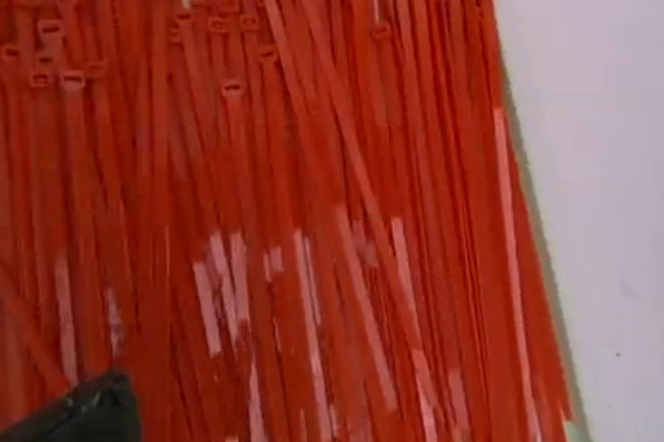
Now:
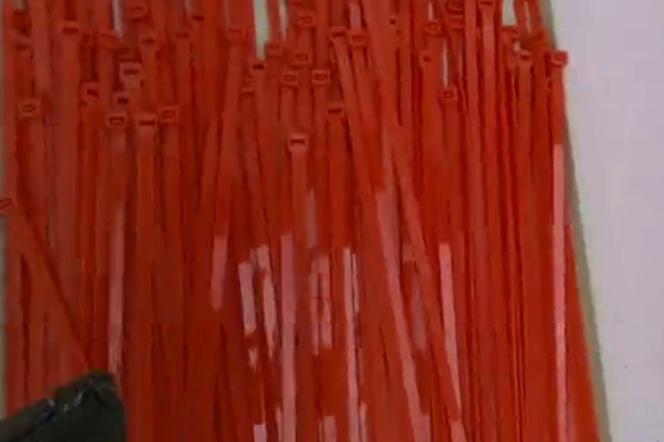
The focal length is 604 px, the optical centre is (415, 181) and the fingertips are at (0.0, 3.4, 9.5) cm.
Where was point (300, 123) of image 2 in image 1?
[233, 69]
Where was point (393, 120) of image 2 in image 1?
[327, 59]
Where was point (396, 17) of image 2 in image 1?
out of view
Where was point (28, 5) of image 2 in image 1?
out of view
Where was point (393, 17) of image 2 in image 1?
out of view
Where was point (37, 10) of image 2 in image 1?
out of view
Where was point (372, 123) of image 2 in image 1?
[306, 64]
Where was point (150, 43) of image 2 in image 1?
out of view
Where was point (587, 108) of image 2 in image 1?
[517, 27]
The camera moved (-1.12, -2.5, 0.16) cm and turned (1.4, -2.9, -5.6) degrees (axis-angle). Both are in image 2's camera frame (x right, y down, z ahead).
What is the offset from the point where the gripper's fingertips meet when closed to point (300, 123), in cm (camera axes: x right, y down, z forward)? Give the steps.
Same point in image 1: (233, 69)
Lens distortion: small
With the camera's turn undone = (233, 69) rotated by (-1.4, 2.9, 5.6) degrees = (277, 70)
Shift in y = 70 - 123 = -53 px
Pixels from centre = 70 - 181 = -111 px
Depth = (focal length * move down - pixels from centre * move ahead) / shift = (604 * (-2.5) - (-111) * 0.16) / (-53) = (-1510 - (-17.76)) / (-53) = -1492.24 / (-53) = 28.2 cm
Right of the camera = (x - centre x) * depth / focal length = (300 - 415) * 28.2 / 604 = -5.4 cm
Down from the camera = (y - centre y) * depth / focal length = (123 - 181) * 28.2 / 604 = -2.7 cm
Offset = (right, down, depth) - fingertips = (-5.4, -2.7, 28.2) - (0.0, 3.4, 9.5) = (-5.4, -6.1, 18.7) cm
Between the fingers? no
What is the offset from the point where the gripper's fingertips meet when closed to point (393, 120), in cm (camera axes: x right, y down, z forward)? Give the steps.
Same point in image 1: (327, 59)
Lens distortion: small
With the camera's turn undone = (327, 59) rotated by (-1.4, 2.9, 5.6) degrees = (370, 68)
Shift in y = 68 - 120 = -52 px
Pixels from centre = 68 - 181 = -113 px
Depth = (focal length * move down - pixels from centre * move ahead) / shift = (604 * (-2.5) - (-113) * 0.16) / (-52) = (-1510 - (-18.08)) / (-52) = -1491.92 / (-52) = 28.7 cm
Right of the camera = (x - centre x) * depth / focal length = (393 - 415) * 28.7 / 604 = -1.0 cm
Down from the camera = (y - centre y) * depth / focal length = (120 - 181) * 28.7 / 604 = -2.9 cm
Offset = (right, down, depth) - fingertips = (-1.0, -2.9, 28.7) - (0.0, 3.4, 9.5) = (-1.0, -6.3, 19.2) cm
Between the fingers? no
